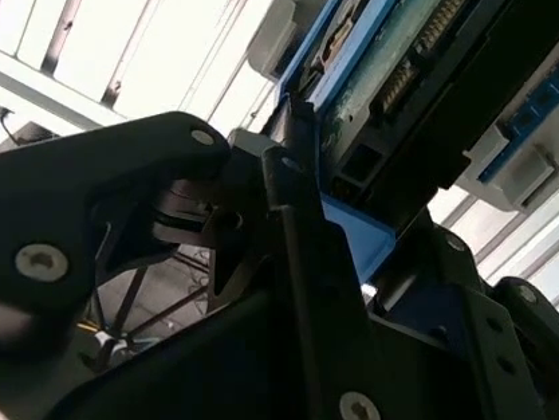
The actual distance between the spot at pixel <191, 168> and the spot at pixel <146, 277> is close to 1492 mm.
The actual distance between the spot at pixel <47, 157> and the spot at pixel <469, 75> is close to 83 mm.
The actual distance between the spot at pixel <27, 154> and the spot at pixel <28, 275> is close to 25 mm.
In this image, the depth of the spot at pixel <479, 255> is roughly 390 mm.
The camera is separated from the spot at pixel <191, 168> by 103 mm.
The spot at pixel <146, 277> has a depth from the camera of 1538 mm.
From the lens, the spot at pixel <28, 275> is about 68 mm away.
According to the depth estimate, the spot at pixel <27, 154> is 85 mm from the camera.
